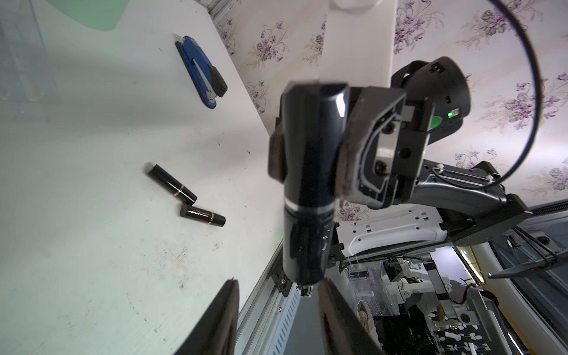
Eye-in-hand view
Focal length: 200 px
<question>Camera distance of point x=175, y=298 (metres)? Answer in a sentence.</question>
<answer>Along the camera's viewing axis, point x=175, y=298 is 0.268 metres out.</answer>
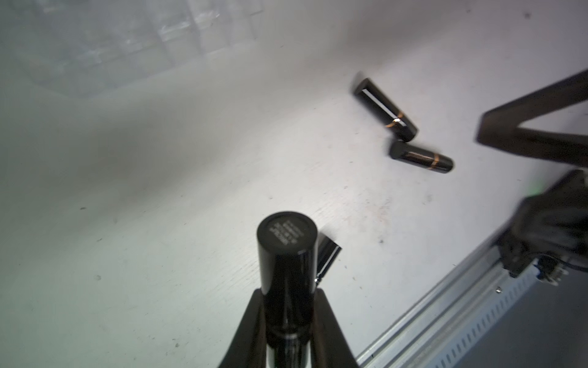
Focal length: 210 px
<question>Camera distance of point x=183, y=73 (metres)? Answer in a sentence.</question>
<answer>Along the camera's viewing axis, point x=183, y=73 is 0.170 metres out.</answer>
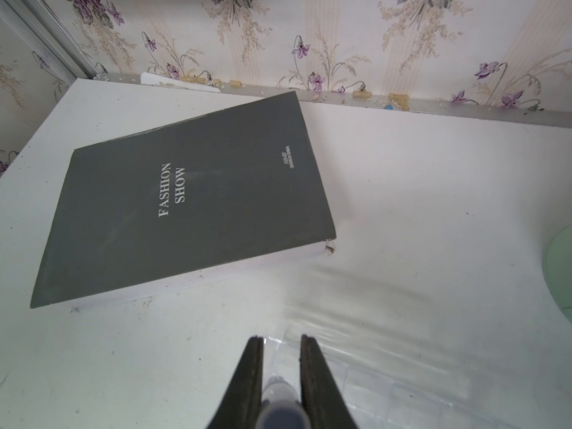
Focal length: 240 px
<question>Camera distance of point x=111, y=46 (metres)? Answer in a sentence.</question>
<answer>Along the camera's viewing axis, point x=111, y=46 is 0.381 metres out.</answer>
